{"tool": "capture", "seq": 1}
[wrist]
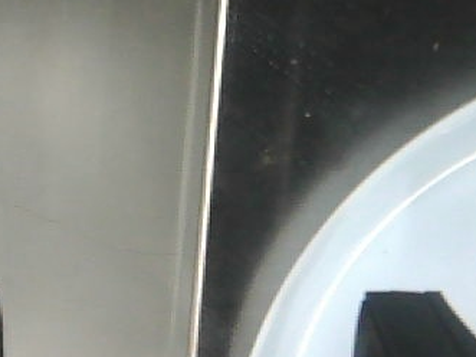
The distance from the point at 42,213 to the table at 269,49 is 85 centimetres.
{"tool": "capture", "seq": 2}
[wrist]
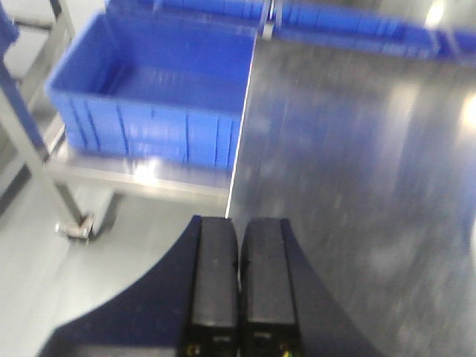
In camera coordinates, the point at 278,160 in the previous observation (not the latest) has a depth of 15 centimetres.
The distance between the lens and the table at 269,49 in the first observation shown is 15 centimetres.
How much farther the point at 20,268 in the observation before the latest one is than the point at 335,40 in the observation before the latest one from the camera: 80 centimetres.
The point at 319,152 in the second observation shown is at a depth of 35 centimetres.
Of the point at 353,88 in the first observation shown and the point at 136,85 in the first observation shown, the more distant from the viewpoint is the point at 136,85 in the first observation shown.
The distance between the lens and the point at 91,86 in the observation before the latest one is 95 centimetres.
